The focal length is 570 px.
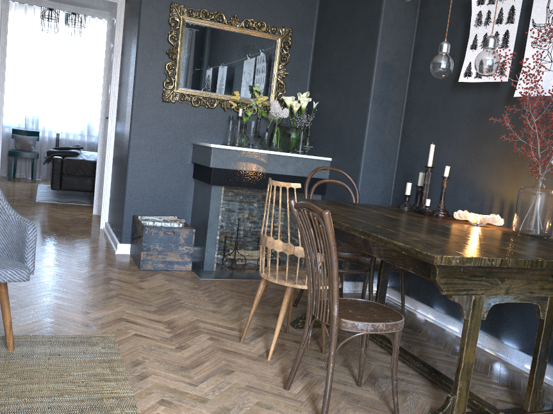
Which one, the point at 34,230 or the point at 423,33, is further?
the point at 423,33

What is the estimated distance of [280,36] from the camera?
16.0 feet

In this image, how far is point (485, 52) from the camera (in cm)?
249

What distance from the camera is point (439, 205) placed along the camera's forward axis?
3274 millimetres

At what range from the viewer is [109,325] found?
293cm

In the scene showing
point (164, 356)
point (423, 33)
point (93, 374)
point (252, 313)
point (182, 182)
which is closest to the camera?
point (93, 374)

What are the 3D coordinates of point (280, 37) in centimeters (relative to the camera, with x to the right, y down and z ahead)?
(4, -144, 488)

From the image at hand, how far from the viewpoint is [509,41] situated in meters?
3.13

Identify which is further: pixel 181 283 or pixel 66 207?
pixel 66 207

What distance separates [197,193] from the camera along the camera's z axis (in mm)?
4712

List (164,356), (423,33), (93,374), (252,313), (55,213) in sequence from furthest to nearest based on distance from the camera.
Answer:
(55,213), (423,33), (252,313), (164,356), (93,374)

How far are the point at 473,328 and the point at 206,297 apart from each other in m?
1.93

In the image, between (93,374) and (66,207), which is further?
(66,207)

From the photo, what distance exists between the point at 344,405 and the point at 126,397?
0.86 meters

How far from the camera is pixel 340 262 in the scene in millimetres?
4307

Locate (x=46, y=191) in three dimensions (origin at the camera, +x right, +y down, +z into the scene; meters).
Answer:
(-3.24, -0.21, 8.11)

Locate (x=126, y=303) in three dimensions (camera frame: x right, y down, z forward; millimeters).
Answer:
(-874, 565, 3327)

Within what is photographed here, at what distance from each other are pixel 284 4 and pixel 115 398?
3749mm

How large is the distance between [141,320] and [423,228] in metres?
1.56

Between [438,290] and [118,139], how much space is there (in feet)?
10.5

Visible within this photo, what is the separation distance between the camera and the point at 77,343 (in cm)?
263

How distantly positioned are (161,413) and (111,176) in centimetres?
387

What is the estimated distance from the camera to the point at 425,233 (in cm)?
235
